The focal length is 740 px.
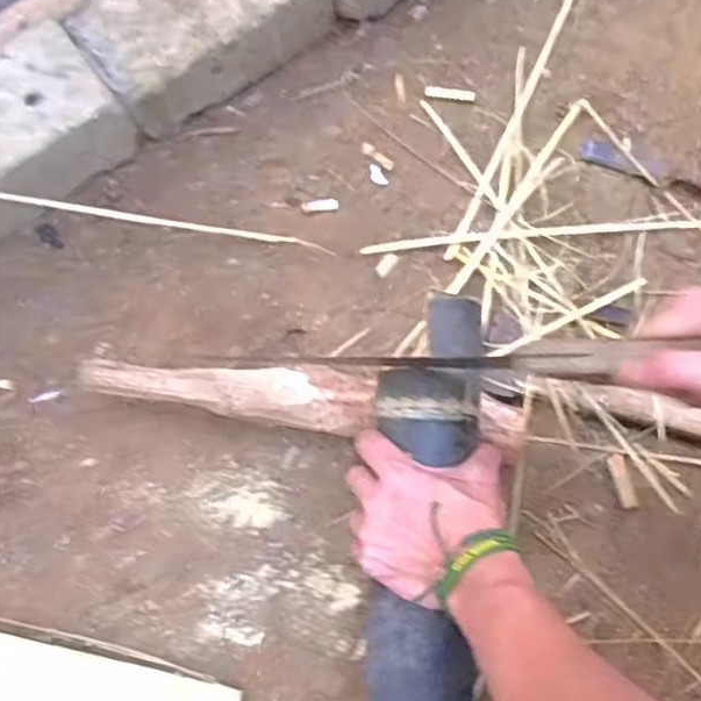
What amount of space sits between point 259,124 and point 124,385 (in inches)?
11.01

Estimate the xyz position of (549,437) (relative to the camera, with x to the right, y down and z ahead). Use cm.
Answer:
(17.1, 7.5, 61.3)

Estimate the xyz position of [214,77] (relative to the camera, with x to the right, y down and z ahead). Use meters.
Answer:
(-0.113, -0.235, 0.711)

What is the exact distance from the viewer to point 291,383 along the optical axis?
0.620 metres

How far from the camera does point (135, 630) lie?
62.6cm

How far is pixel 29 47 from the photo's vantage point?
27.77 inches

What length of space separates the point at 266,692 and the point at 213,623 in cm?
7.2

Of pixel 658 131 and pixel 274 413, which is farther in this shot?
pixel 658 131

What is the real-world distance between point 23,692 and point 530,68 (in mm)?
699

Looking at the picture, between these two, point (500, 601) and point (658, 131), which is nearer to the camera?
point (500, 601)

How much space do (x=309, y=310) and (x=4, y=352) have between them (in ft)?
0.873

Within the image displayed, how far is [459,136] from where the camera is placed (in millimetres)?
710

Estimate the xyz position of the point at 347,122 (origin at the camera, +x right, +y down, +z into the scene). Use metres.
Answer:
(0.002, -0.209, 0.734)

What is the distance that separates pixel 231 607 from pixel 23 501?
8.01 inches

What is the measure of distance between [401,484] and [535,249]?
0.287 metres

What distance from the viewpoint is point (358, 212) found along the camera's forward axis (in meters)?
0.705

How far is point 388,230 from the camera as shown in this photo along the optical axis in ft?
2.279

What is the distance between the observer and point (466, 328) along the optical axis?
0.531 meters

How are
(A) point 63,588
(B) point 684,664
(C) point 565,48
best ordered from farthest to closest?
(C) point 565,48 → (A) point 63,588 → (B) point 684,664

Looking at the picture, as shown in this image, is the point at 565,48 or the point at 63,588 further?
the point at 565,48

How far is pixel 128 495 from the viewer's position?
0.666 meters

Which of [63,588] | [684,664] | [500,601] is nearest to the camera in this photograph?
[500,601]

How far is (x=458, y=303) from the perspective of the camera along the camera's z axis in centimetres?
52.9
